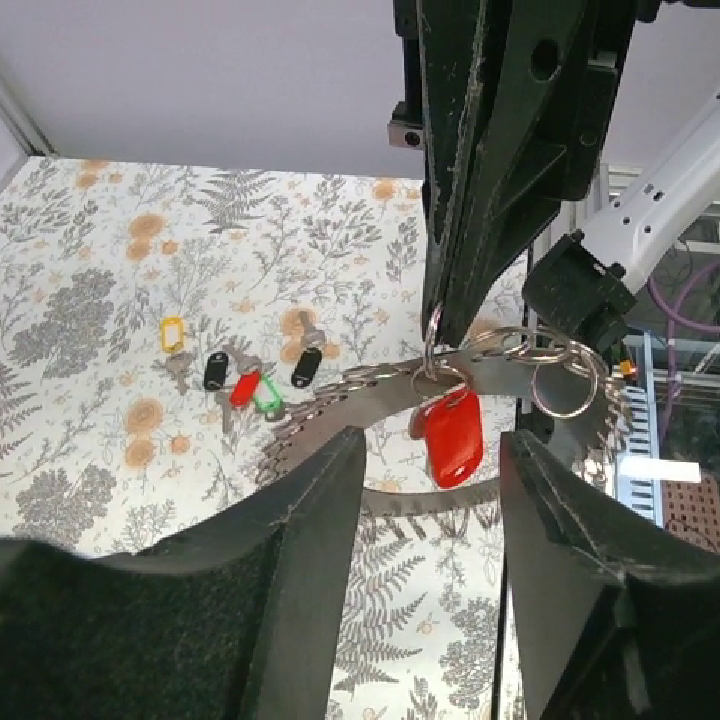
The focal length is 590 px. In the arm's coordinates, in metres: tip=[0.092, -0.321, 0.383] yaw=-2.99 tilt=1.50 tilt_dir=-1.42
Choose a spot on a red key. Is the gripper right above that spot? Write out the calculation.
Red key: pixel (450, 432)
Going straight down, the gripper lands at: (439, 671)
Gap right in the image ≈ 0.006 m
Gap up in the image ≈ 0.021 m
Image right, in the arm's axes = (cos(yaw), sin(yaw)) = (cos(-2.99), sin(-2.99)) = (-0.989, -0.151)
Image up, in the arm's axes = (-sin(yaw), cos(yaw)) = (0.151, -0.989)
Move = gap right × image right + gap up × image up = 0.006 × (-0.989, -0.151) + 0.021 × (0.151, -0.989) = (-0.003, -0.022) m
Goal = tip + move = (0.092, -0.321) + (-0.003, -0.022) = (0.089, -0.343) m
Length of the move = √((-0.003)² + (-0.022)²) = 0.022 m
Lined up (within 0.02 m)? 0.022 ≥ 0.02, so no
